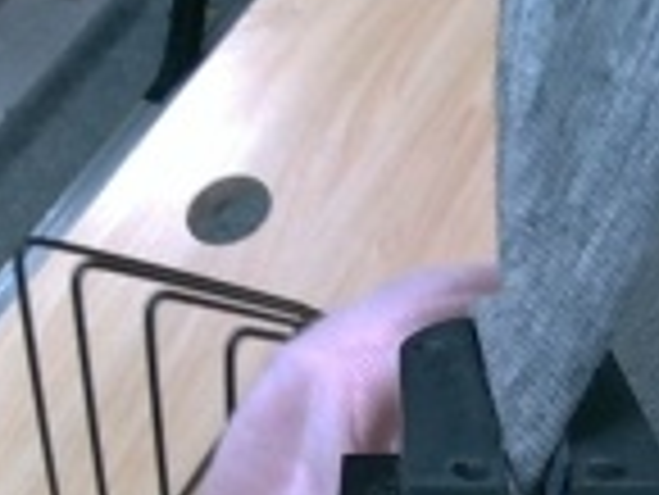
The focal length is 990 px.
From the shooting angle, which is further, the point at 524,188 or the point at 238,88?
the point at 238,88

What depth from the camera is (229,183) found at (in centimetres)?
57.6

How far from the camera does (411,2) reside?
0.631 meters

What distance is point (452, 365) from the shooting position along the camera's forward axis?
10.1 centimetres

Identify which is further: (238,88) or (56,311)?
(238,88)

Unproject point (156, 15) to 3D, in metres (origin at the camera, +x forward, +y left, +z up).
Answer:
(1.669, 0.276, 0.372)

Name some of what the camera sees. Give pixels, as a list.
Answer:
- wire basket (138, 460)

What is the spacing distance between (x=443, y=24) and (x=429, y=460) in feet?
1.816

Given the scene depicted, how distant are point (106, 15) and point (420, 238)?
130.8 cm

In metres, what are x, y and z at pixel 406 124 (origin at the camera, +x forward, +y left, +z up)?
(0.568, -0.045, 0.069)

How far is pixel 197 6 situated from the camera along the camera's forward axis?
5.053ft

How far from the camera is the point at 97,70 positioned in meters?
1.620

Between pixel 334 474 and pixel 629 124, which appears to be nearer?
pixel 629 124

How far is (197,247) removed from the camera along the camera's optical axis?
0.551m

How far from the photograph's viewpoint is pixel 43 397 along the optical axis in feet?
1.577

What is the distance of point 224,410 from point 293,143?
0.574 feet

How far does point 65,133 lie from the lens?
1.549m

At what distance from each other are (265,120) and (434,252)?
0.149 meters
